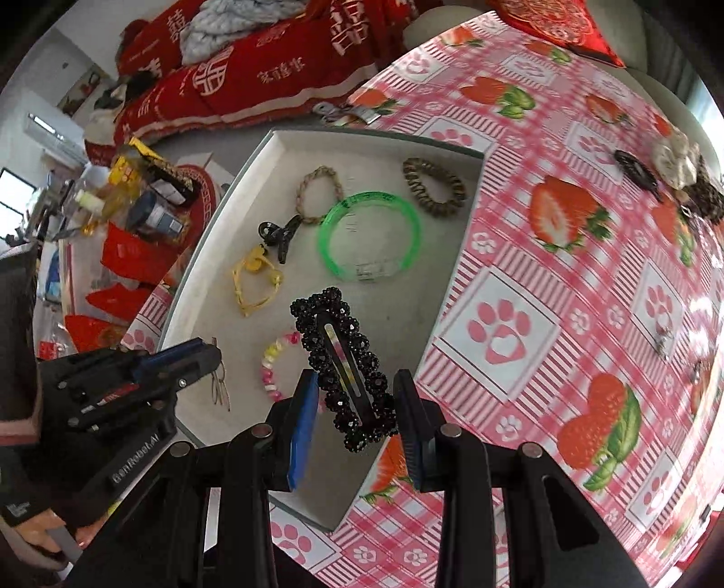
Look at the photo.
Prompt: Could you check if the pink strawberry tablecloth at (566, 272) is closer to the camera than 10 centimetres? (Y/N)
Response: N

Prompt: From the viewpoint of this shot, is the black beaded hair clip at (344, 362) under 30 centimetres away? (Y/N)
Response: Y

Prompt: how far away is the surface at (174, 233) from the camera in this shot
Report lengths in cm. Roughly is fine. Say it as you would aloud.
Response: Fifty-six centimetres

